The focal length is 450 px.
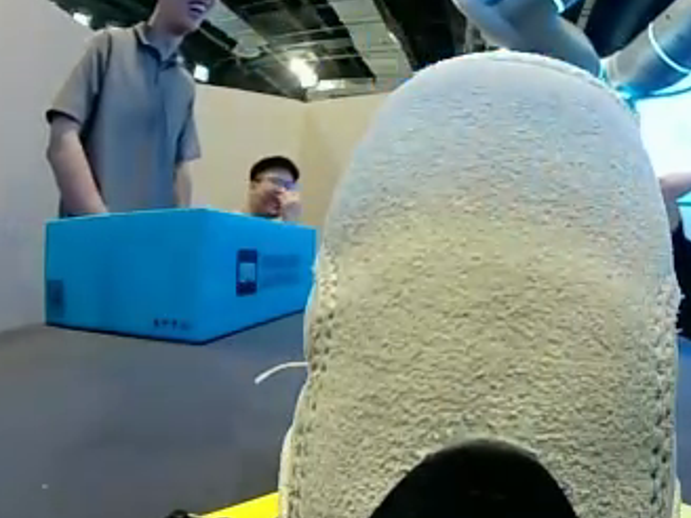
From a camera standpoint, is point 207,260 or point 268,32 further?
point 268,32

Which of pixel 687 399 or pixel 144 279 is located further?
pixel 144 279

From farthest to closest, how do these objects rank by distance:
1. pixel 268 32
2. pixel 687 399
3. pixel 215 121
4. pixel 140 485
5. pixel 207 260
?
pixel 268 32, pixel 215 121, pixel 207 260, pixel 687 399, pixel 140 485

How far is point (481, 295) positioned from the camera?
5.8 cm

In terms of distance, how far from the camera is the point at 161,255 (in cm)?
46.9

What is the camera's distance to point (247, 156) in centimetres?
267.7

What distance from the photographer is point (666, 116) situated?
146.6cm

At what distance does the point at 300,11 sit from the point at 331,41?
0.603 metres

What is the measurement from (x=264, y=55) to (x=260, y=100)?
120.75 inches

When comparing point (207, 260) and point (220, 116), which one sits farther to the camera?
point (220, 116)

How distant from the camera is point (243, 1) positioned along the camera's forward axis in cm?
443.6

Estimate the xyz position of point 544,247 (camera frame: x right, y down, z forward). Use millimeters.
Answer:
(28, -2, 58)

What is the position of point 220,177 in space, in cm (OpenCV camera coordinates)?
(-76.7, -49.1, 258.5)

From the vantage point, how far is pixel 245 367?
1.221 feet

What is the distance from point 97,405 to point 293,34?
18.187ft

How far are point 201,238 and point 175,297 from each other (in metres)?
0.069

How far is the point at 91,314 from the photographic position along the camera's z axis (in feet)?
1.665

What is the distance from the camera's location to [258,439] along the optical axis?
0.224m

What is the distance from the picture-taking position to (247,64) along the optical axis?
5348 millimetres

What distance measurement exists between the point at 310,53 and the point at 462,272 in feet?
19.312

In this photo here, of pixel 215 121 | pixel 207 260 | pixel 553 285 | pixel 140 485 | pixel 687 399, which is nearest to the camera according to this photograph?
pixel 553 285

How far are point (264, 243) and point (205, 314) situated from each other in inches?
6.28

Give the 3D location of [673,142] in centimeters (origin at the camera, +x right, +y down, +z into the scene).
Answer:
(130.0, -54.9, 144.1)
